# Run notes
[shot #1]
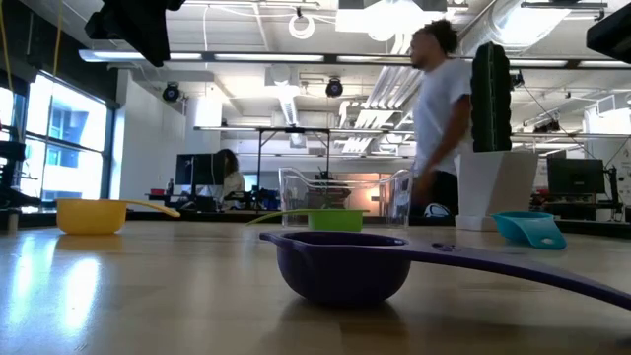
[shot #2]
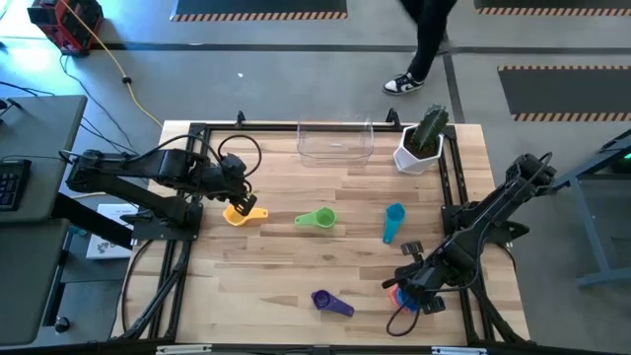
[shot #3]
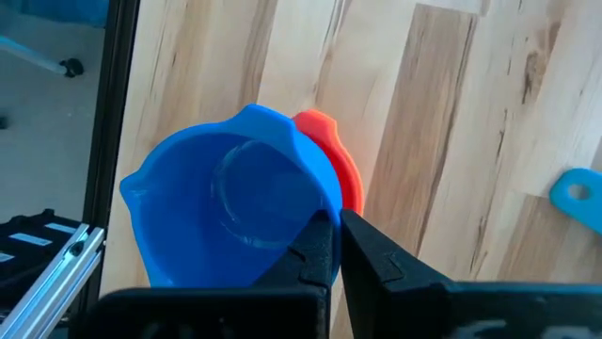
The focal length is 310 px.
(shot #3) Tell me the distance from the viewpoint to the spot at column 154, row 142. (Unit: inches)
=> about 8.7 in
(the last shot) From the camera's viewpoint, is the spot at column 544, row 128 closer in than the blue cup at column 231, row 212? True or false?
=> false
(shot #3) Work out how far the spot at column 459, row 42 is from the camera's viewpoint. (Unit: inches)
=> about 7.6 in
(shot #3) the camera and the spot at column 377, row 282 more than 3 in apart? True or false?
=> false
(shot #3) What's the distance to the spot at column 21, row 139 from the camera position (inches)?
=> about 47.6 in
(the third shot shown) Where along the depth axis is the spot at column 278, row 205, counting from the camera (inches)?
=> about 5.3 in
